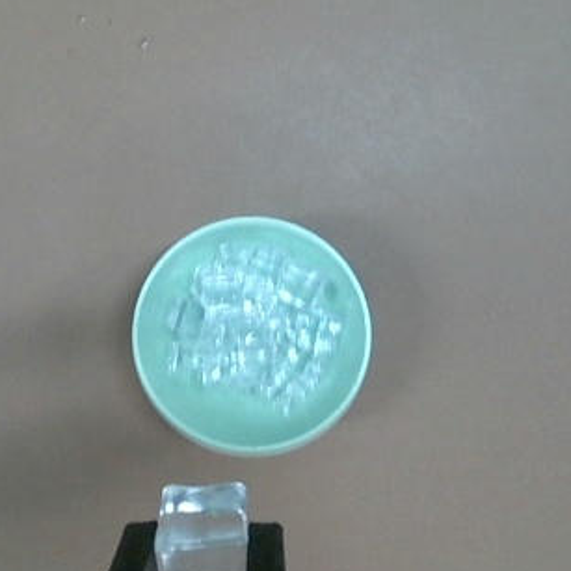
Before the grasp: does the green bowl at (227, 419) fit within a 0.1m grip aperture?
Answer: No.
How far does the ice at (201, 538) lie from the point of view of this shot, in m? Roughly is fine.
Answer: 0.14m.
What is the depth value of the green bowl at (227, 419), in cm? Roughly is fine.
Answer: 44cm.
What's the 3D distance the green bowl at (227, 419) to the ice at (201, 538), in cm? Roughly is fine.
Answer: 29cm.
